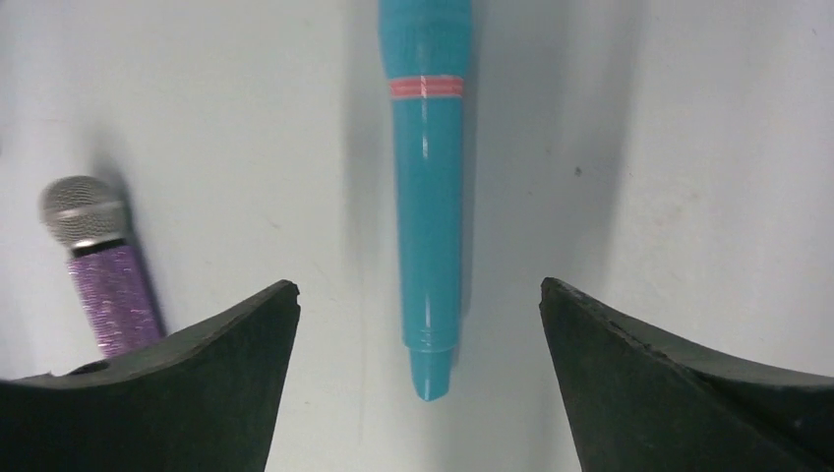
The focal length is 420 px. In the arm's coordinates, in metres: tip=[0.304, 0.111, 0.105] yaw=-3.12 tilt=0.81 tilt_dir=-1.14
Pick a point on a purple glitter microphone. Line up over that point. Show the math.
Purple glitter microphone: at (82, 206)
Spot straight below the gripper: (484, 244)
Error right in the picture ≈ -0.282 m
Error up in the picture ≈ 0.014 m
Picture right, in the arm's axes = (cos(yaw), sin(yaw)) = (cos(-3.12), sin(-3.12)) = (-1.000, -0.022)
Picture up, in the arm's axes = (-sin(yaw), cos(yaw)) = (0.022, -1.000)
Move = error right × picture right + error up × picture up = -0.282 × (-1.000, -0.022) + 0.014 × (0.022, -1.000) = (0.282, -0.008) m
New position = tip + move = (0.304, 0.111) + (0.282, -0.008) = (0.586, 0.103) m
Distance to move = √(0.282² + (-0.008)²) = 0.282 m
Lined up before moving (within 0.02 m)? 0.282 ≥ 0.02, so no
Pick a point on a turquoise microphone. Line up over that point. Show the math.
Turquoise microphone: at (424, 25)
Spot straight below the gripper: (484, 244)
Error right in the picture ≈ -0.021 m
Error up in the picture ≈ 0.105 m
Picture right, in the arm's axes = (cos(yaw), sin(yaw)) = (cos(-3.12), sin(-3.12)) = (-1.000, -0.022)
Picture up, in the arm's axes = (-sin(yaw), cos(yaw)) = (0.022, -1.000)
Move = error right × picture right + error up × picture up = -0.021 × (-1.000, -0.022) + 0.105 × (0.022, -1.000) = (0.023, -0.105) m
New position = tip + move = (0.304, 0.111) + (0.023, -0.105) = (0.327, 0.006) m
Distance to move = √(0.023² + (-0.105)²) = 0.107 m
Lined up before moving (within 0.02 m)? 0.107 ≥ 0.02, so no
